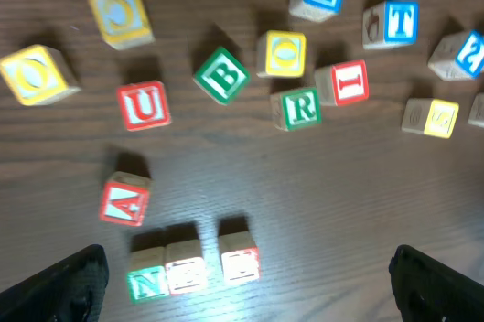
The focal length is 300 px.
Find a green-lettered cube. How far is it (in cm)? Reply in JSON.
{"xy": [295, 102], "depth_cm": 22.6}
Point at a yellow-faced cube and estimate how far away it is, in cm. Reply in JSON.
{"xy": [117, 6], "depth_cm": 18.6}
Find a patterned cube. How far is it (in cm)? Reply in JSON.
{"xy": [282, 44], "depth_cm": 21.4}
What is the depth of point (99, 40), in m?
0.22
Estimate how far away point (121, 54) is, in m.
0.22
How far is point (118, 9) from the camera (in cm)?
18.7
